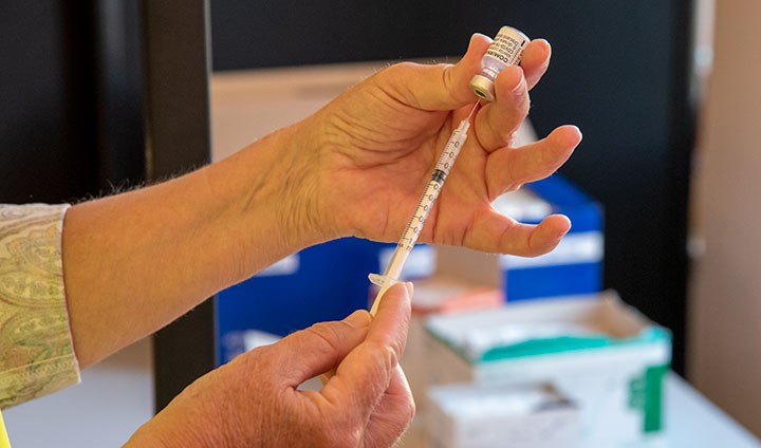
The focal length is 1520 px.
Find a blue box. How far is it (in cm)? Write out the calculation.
Pixel: (570, 252)
Edges: (554, 295), (556, 174)
Size in the image = √((556 − 554)² + (295 − 174)²) = 121 px
Physical size ≈ 10.3 cm
Distance = focal length × physical size ÷ size in the image = 1520 × 10.3 ÷ 121 = 129.4 cm
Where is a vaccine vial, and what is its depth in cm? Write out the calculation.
Pixel: (498, 60)
Edges: (477, 94), (517, 30)
Size in the image = √((517 − 477)² + (94 − 30)²) = 75 px
Physical size ≈ 3.7 cm
Distance = focal length × physical size ÷ size in the image = 1520 × 3.7 ÷ 75 = 75.0 cm
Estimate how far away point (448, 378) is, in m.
1.206
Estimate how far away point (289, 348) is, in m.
0.685
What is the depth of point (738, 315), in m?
1.497
